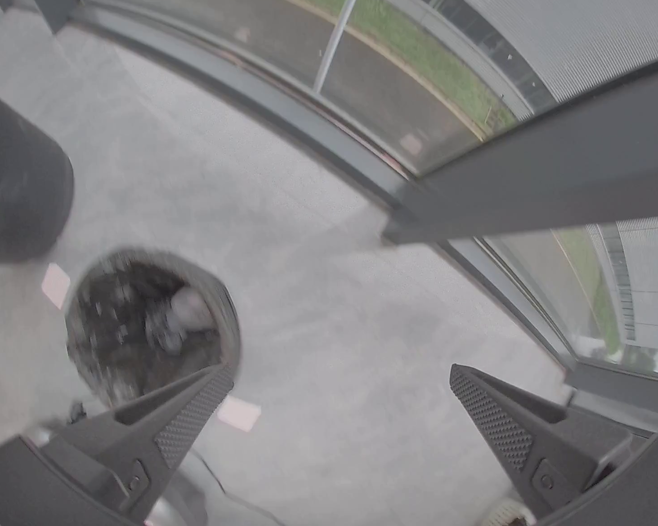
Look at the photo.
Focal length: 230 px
Depth of point (491, 287) from the viewer? Tell me briefly.
That's 25.1 in.
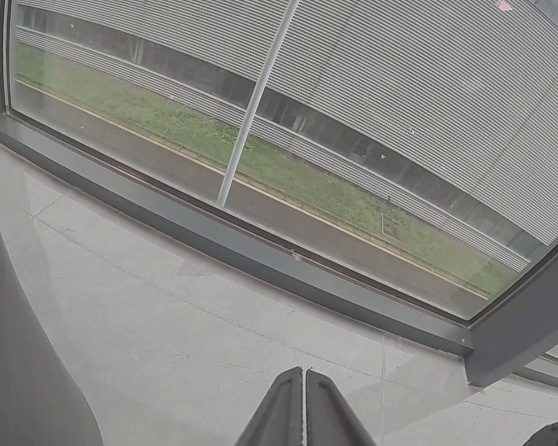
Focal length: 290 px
Depth of point (352, 66) from the viewer? Tell me briefly.
That's 16.6 in.
